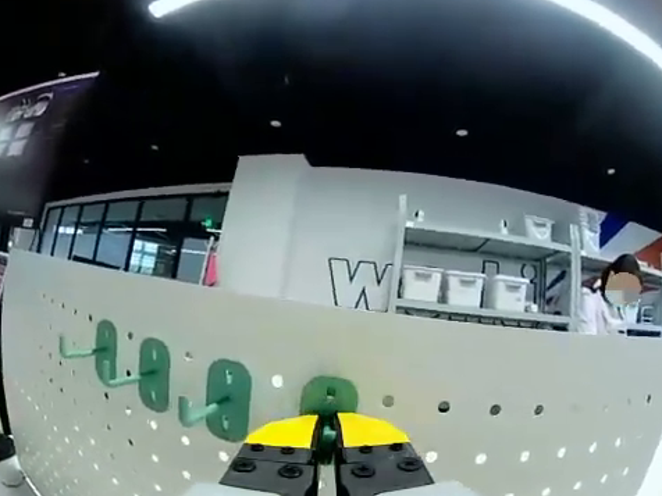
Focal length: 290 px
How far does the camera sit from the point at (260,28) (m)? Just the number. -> 1.52
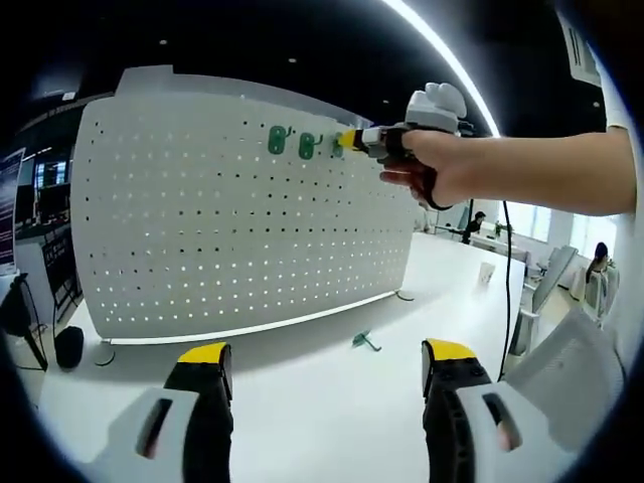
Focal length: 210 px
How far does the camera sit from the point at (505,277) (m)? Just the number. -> 0.79
